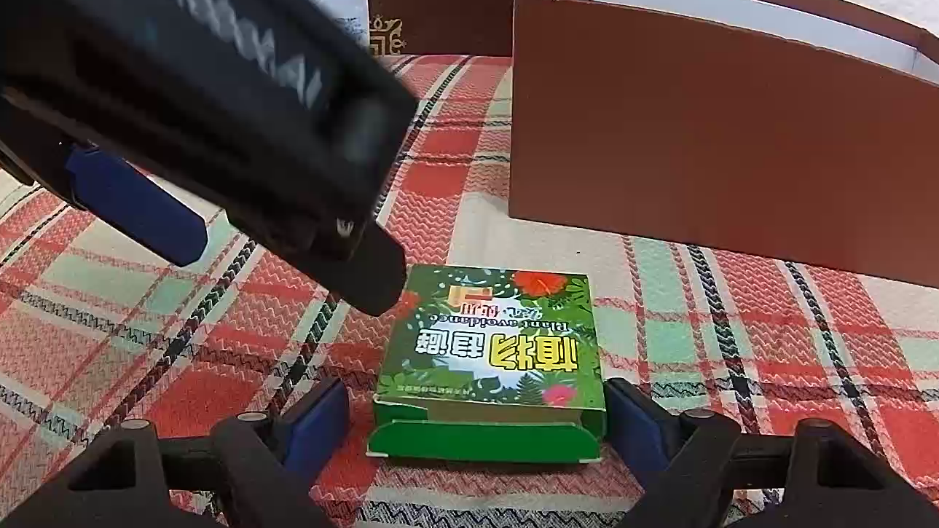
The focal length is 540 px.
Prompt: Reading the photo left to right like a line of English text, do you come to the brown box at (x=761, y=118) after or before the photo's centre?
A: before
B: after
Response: B

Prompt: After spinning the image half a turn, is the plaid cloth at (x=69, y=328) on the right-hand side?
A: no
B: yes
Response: B

